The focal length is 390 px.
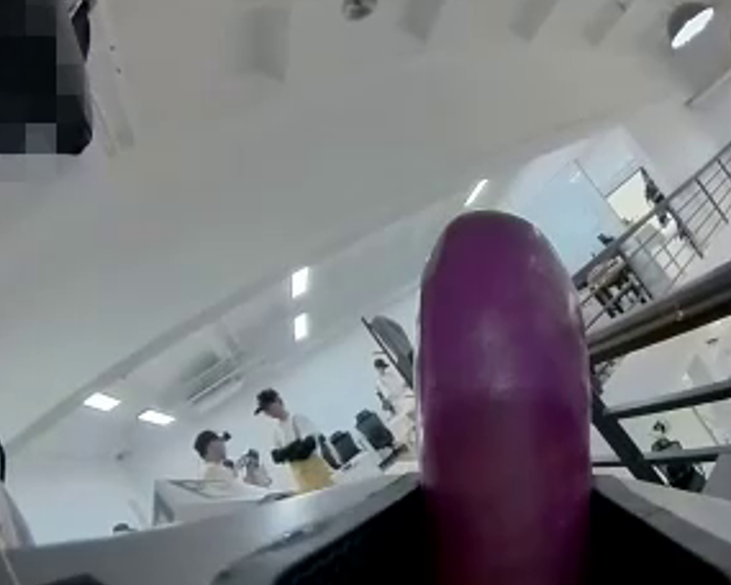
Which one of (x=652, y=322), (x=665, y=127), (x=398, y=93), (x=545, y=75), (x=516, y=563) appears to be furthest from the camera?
(x=665, y=127)

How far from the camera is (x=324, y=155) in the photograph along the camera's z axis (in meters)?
3.065

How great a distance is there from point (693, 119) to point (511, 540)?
8.321 meters

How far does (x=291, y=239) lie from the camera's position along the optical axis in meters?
2.822

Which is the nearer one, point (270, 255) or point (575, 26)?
point (270, 255)

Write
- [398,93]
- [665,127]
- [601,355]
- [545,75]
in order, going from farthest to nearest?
1. [665,127]
2. [545,75]
3. [398,93]
4. [601,355]

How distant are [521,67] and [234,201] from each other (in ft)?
11.407

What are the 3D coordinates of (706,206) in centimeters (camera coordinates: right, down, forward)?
(510.1, -142.1, 437.1)

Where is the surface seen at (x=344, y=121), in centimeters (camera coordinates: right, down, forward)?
(-22.0, -139.7, 319.9)

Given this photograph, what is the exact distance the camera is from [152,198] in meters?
2.720

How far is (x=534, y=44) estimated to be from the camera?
4.075 meters

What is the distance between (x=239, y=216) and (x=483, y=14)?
3214mm

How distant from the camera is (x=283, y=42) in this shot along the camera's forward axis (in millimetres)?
2703

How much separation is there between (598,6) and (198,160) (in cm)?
499.4

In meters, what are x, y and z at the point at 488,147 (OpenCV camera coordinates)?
(1.099, -1.396, 3.453)

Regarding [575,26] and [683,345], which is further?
[575,26]

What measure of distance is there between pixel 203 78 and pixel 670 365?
4591mm

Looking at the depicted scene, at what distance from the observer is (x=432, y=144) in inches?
130.60

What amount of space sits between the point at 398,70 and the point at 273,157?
154.7 centimetres

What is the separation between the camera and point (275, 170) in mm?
2946

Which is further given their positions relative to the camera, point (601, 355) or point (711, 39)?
point (711, 39)

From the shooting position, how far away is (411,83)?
3484mm

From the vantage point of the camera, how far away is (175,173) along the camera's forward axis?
279.4cm
